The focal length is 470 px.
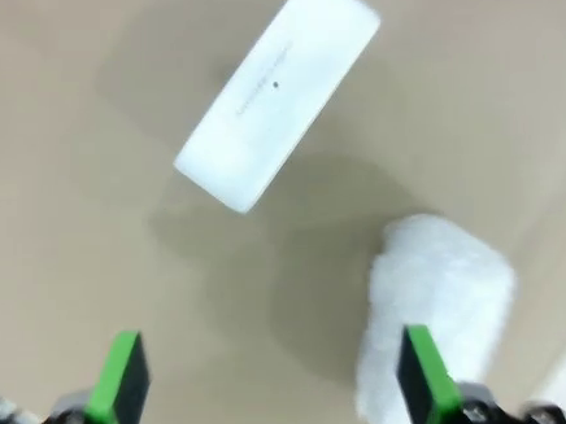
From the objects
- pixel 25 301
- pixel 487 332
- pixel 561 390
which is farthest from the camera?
pixel 561 390

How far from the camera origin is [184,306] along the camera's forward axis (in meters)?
0.33

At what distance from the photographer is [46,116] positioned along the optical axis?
289 millimetres

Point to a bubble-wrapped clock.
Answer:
[435, 313]

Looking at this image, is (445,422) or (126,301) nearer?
(445,422)

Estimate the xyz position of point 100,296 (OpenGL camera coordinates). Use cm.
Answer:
(-13.1, -6.1, -32.1)

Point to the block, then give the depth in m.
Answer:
(277,90), 0.238 m

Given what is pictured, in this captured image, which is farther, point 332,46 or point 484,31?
point 484,31

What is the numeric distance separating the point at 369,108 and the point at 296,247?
0.11 metres

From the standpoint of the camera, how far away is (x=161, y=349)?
0.34 metres

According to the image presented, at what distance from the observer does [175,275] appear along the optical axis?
32.5 cm

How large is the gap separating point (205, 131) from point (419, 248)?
0.15 meters

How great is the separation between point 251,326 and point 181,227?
0.09 m

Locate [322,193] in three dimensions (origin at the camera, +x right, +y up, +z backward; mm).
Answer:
(27, 13, -327)

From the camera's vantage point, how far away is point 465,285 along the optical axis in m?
0.27

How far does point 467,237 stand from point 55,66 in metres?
0.30

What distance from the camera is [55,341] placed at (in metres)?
0.32

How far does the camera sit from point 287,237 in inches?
12.99

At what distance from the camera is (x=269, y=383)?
0.35 meters
